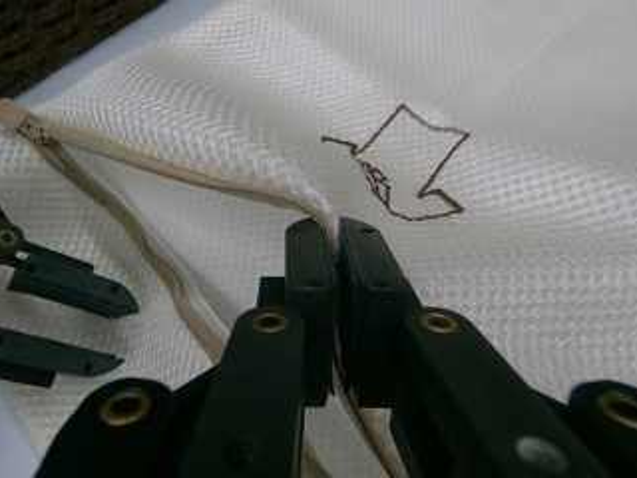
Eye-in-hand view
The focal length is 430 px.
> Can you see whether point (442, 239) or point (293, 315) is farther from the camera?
Point (442, 239).
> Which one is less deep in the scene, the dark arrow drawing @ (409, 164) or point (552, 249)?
Point (552, 249).
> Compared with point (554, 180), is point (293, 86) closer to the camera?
No.
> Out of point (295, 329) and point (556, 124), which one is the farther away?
Point (556, 124).
